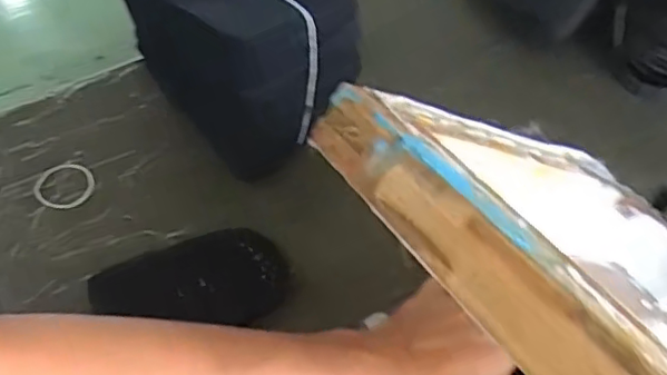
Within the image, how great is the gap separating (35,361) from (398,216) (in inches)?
7.49

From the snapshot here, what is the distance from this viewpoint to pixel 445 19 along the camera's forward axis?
0.752 metres

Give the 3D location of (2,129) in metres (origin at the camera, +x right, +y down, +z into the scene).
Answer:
(-0.326, -0.057, 0.626)

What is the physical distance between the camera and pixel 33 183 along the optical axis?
0.580 meters

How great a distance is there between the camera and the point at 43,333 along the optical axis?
322 millimetres

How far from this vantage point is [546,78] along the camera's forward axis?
0.701m

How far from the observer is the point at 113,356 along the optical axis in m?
0.328

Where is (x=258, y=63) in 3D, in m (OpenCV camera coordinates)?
(-0.057, -0.090, 0.493)

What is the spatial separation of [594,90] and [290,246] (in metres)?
0.346

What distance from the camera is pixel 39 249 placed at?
21.22 inches

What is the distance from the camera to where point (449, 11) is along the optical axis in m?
0.757

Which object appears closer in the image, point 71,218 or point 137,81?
point 71,218

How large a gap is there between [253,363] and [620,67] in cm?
50.4

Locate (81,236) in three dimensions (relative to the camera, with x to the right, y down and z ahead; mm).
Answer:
(-216, 42, 552)

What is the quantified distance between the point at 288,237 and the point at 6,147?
295 millimetres

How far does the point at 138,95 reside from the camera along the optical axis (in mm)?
668

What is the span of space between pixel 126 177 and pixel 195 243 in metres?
0.117

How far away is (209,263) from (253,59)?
0.159m

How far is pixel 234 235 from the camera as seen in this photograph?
53.7 cm
